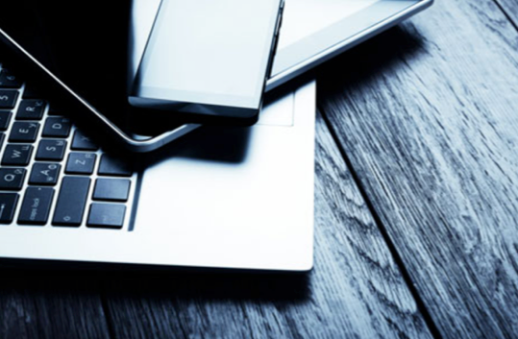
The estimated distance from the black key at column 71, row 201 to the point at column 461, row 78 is 0.34 m.
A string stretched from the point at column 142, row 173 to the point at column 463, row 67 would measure 0.29 m.
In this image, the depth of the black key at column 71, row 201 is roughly 0.54 m.
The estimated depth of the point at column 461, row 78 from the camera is 0.64 m.
